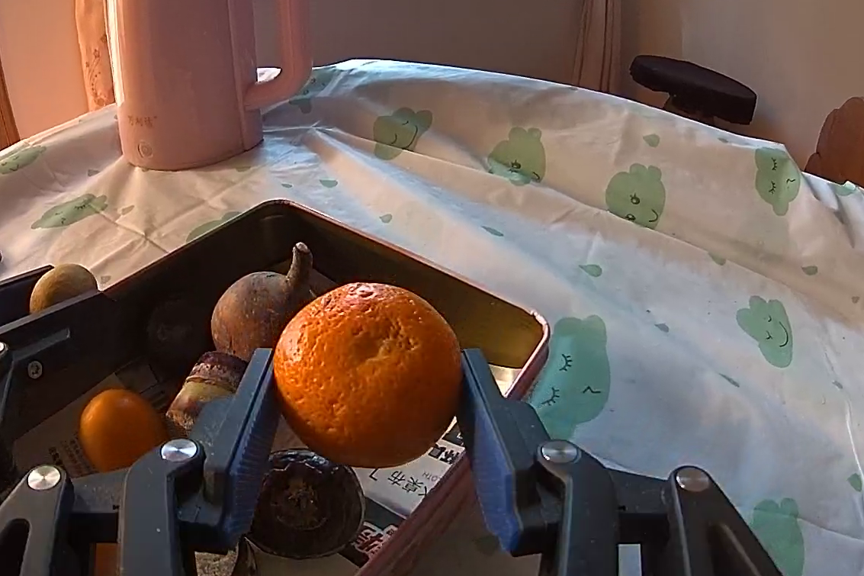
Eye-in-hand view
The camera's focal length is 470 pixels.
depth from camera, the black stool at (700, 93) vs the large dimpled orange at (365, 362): farther
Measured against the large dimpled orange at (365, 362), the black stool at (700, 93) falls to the right in the image.
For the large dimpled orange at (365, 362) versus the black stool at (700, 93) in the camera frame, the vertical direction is down.
